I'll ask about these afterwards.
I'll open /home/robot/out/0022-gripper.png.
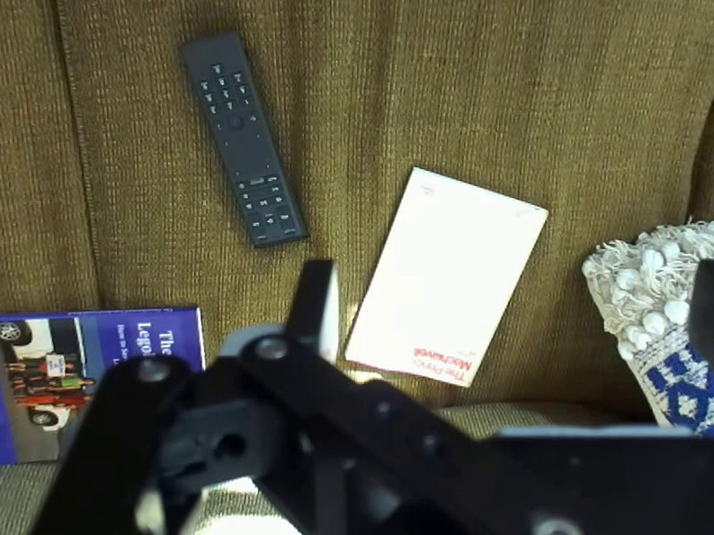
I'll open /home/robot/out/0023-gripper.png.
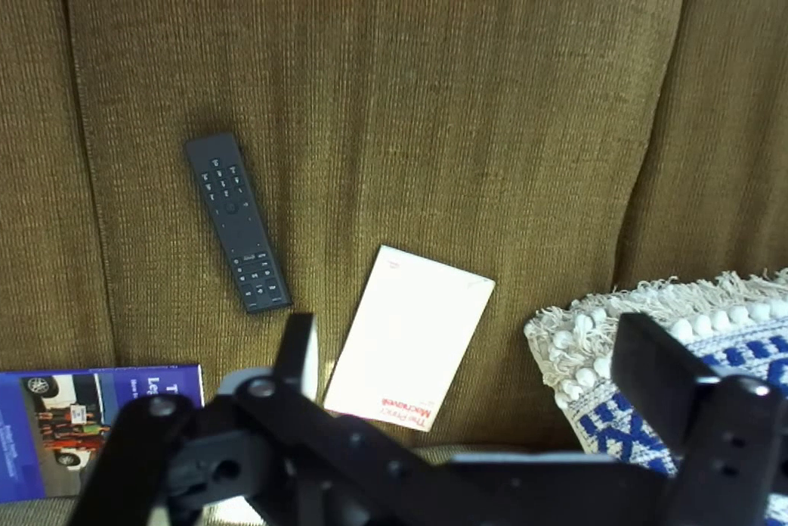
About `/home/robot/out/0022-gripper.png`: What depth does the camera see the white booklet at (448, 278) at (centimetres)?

58.6 cm

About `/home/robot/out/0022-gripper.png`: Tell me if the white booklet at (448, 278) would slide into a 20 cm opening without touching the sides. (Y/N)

Y

